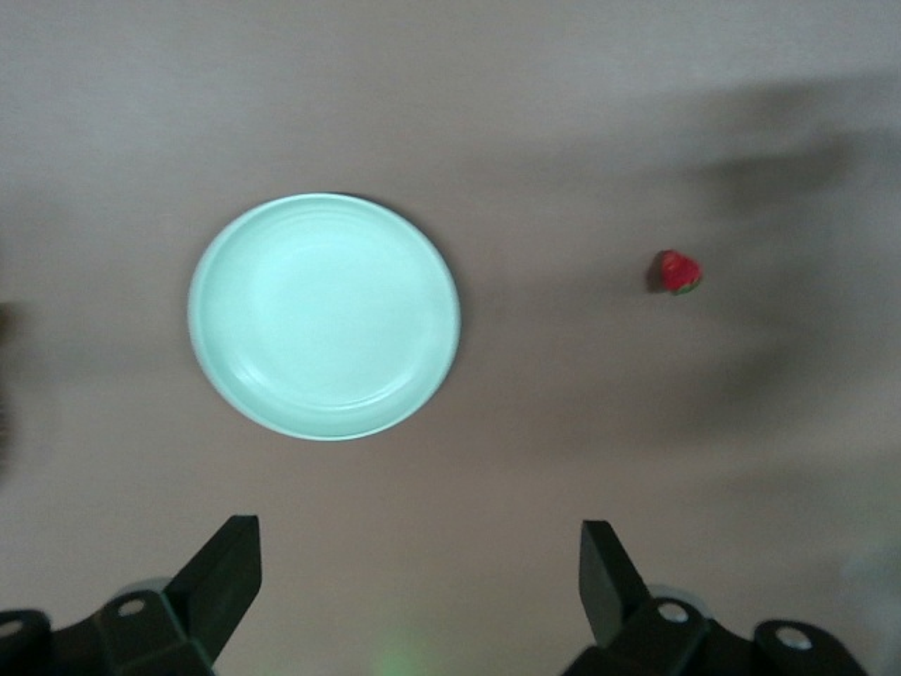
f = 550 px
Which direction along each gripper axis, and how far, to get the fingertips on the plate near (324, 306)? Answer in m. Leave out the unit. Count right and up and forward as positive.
[-0.094, 0.068, 0.276]

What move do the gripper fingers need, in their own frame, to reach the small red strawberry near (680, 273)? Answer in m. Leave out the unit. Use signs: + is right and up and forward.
[0.195, 0.095, 0.291]

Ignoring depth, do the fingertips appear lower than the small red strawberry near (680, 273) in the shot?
yes

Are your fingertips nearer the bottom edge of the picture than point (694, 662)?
no

